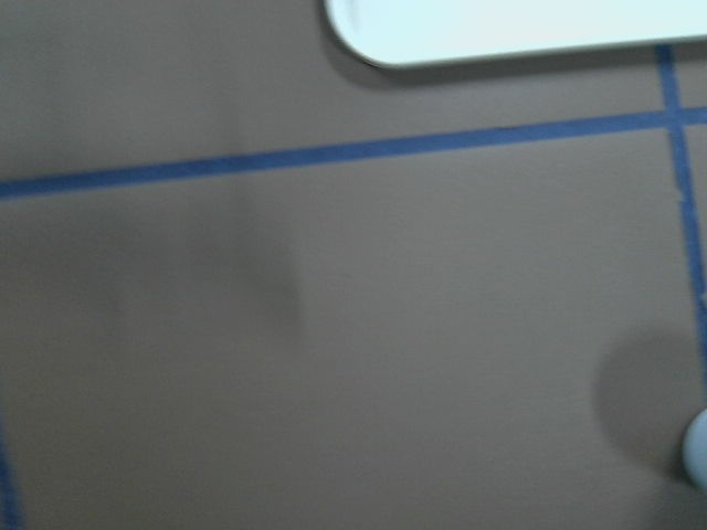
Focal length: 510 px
Q: Camera-to-surface at [351, 198] range?
Options: 539 mm | 1024 mm | 149 mm | 284 mm
A: 284 mm
Q: From where this photo was taken, how far away is the surface at [548, 413]?
Options: 285 mm | 196 mm | 135 mm
A: 285 mm
Q: Give the depth of the surface at [451, 318] relative to the camera.
Options: 136 mm | 284 mm
A: 284 mm
Q: Tell me the distance from the camera to the surface at [643, 39].
Options: 36 mm | 284 mm | 72 mm | 143 mm
A: 284 mm
